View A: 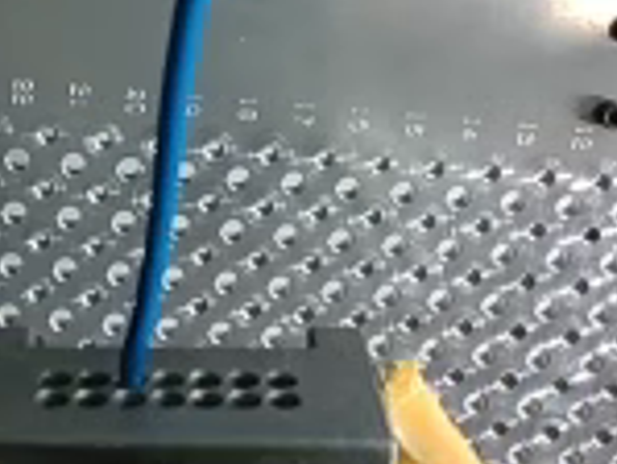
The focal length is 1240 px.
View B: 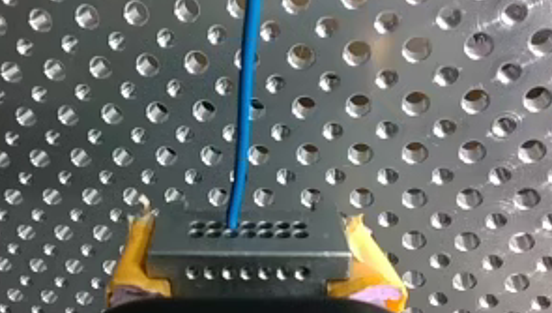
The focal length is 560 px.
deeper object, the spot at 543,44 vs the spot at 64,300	spot at 64,300
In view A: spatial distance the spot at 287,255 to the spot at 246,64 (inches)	3
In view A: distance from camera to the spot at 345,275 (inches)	18
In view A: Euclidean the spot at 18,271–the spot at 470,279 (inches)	7
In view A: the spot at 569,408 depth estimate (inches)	19
